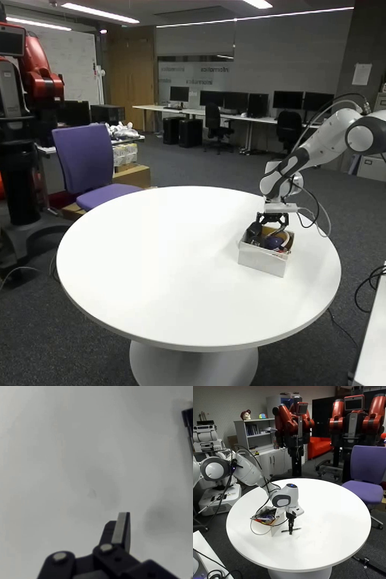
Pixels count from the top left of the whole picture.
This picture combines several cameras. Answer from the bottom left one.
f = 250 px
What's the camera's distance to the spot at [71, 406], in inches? 6 in
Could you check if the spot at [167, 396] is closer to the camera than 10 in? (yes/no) yes
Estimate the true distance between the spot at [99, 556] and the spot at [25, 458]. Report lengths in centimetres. 10 cm
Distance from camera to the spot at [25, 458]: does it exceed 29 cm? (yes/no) no
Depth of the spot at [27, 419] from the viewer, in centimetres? 17 cm
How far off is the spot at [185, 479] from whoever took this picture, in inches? 6 in
